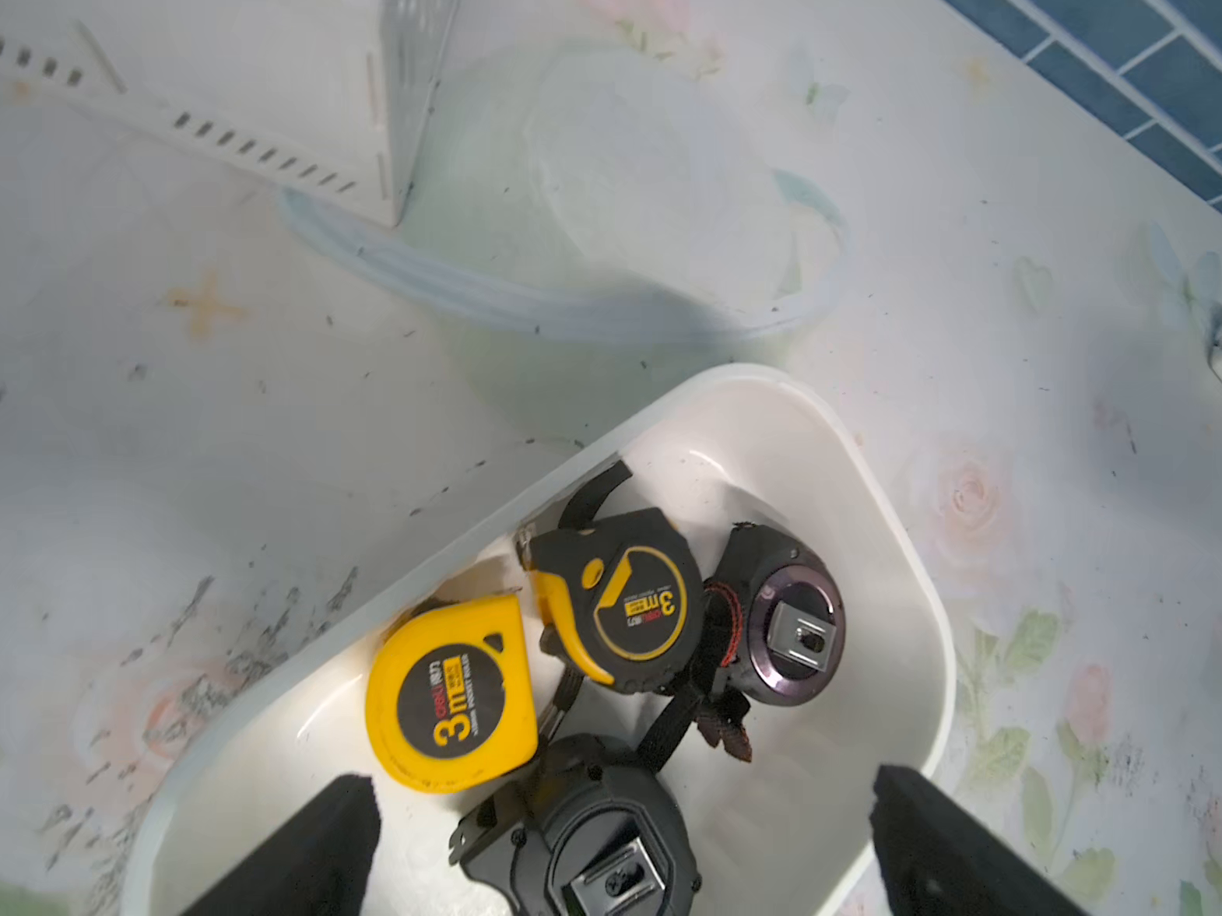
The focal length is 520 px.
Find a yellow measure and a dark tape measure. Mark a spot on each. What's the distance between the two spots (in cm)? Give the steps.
Yellow measure: at (450, 707), depth ≈ 17.6 cm
Dark tape measure: at (616, 577), depth ≈ 19.2 cm
Offset in the image plane ≈ 6.7 cm
Depth offset = 19.2 − 17.6 = 1.6 cm
Distance = √(offset in the image plane² + depth offset²) = √(6.7² + 1.6²) = 6.9 cm
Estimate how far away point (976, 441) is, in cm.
31.9
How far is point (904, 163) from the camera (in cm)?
31.9
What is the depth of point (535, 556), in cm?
19.1
